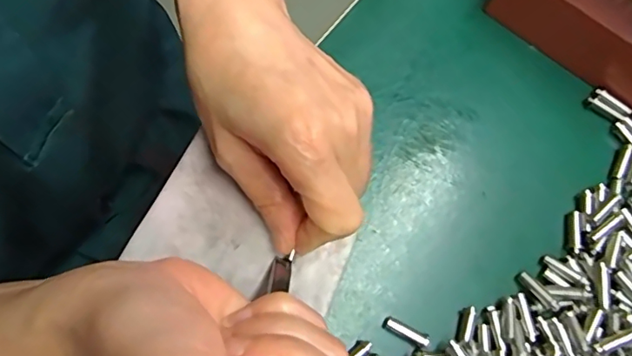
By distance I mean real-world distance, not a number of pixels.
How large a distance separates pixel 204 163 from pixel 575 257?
0.182 meters

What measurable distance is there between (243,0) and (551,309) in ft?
0.628

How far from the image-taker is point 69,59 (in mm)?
172

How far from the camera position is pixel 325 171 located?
0.618 feet

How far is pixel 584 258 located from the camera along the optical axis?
0.248 metres

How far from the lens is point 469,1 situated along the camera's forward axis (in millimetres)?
291

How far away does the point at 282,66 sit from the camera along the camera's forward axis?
19.7cm

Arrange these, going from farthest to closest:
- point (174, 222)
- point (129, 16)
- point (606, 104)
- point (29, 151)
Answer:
1. point (606, 104)
2. point (174, 222)
3. point (129, 16)
4. point (29, 151)

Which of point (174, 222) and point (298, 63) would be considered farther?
point (174, 222)

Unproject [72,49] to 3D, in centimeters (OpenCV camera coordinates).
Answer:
(-8.3, -4.4, 17.1)

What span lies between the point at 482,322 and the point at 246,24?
167mm

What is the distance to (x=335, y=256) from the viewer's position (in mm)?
234

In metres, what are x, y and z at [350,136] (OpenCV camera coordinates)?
(0.013, -0.016, 0.196)

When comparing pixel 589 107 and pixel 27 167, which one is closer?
pixel 27 167

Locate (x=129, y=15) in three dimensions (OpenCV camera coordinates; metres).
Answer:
(-0.073, -0.063, 0.196)

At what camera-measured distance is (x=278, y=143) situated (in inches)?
7.33

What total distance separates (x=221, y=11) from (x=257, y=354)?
0.433 ft

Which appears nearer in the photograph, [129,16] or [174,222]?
[129,16]

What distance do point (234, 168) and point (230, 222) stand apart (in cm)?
3.1

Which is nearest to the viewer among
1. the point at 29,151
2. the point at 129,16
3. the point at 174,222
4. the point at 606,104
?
the point at 29,151

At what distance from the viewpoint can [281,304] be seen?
0.577 feet

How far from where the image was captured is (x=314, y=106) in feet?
0.627

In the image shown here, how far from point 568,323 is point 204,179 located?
17.6 cm
